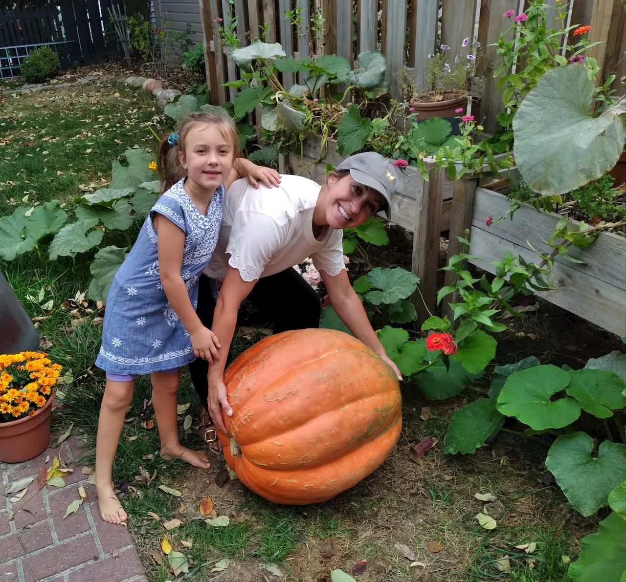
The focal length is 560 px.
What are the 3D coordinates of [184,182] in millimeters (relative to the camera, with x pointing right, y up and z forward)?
(-473, 400, 2041)

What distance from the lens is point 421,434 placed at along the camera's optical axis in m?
2.48

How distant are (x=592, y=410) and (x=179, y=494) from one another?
1.58 m

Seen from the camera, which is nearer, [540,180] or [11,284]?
[540,180]

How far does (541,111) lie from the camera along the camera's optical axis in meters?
1.88

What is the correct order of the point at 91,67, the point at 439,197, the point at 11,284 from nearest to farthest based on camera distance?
the point at 439,197
the point at 11,284
the point at 91,67

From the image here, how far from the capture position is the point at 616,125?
175cm

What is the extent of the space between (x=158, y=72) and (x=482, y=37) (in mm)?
9384

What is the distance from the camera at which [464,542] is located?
1.99 m

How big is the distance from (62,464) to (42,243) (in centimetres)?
189

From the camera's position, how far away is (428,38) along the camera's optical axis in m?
3.19

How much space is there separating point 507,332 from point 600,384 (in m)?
1.12

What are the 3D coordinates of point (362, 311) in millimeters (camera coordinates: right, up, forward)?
(218, -91, 2465)

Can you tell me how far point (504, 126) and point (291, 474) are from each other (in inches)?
78.3

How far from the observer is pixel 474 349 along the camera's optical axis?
223 centimetres

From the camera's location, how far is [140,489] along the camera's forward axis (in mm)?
2234

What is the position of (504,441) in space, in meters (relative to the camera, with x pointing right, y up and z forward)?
(0.82, -0.65, 2.38)

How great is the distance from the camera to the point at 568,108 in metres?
1.87

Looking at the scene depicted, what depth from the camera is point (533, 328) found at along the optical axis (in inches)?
121

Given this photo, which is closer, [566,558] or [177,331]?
[566,558]

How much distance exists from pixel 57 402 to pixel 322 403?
4.97 ft

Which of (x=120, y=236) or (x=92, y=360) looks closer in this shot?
(x=92, y=360)

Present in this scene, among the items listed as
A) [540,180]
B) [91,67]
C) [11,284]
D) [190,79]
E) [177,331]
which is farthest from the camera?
[91,67]
